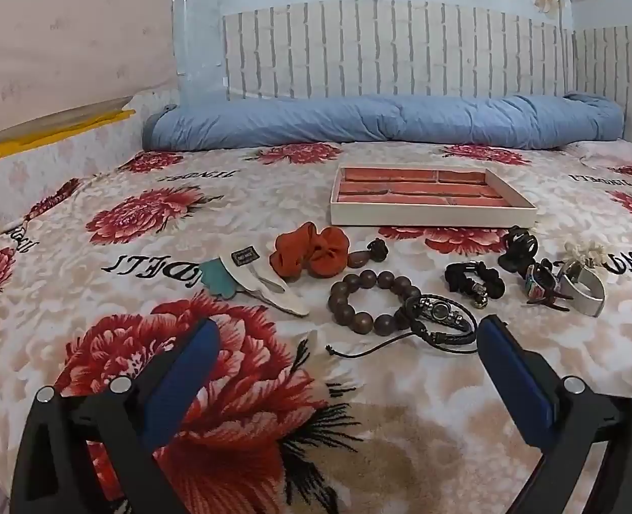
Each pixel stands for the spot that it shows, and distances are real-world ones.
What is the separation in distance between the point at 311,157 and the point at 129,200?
0.506 m

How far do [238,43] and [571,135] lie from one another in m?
1.533

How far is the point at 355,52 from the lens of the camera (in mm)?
1206

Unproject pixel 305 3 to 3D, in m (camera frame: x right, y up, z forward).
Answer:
(-0.080, 1.162, 1.102)

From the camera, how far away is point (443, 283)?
12.74 inches

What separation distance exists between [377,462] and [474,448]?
6.2cm

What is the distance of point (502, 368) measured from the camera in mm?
84

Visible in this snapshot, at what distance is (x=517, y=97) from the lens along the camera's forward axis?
0.951 meters

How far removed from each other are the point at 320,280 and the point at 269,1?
146.2 centimetres

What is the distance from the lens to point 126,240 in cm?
46.3

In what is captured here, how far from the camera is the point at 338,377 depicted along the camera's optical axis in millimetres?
224

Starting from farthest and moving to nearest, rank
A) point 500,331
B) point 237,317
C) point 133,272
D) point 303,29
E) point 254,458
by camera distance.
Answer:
point 303,29
point 133,272
point 237,317
point 254,458
point 500,331

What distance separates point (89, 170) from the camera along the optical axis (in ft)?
2.721

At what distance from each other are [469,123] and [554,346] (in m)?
0.953

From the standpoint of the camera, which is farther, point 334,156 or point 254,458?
point 334,156

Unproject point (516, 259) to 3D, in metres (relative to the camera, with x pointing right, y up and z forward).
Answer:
(0.246, -0.007, 0.330)

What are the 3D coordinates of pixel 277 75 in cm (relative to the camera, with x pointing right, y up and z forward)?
(-20.2, 85.5, 130.4)

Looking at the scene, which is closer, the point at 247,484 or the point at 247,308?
the point at 247,484

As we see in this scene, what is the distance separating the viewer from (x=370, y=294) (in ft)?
1.051

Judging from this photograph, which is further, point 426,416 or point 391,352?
point 391,352

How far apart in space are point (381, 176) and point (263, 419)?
0.558 m

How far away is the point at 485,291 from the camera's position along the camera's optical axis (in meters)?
0.281

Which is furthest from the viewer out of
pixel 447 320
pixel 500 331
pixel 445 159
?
pixel 445 159
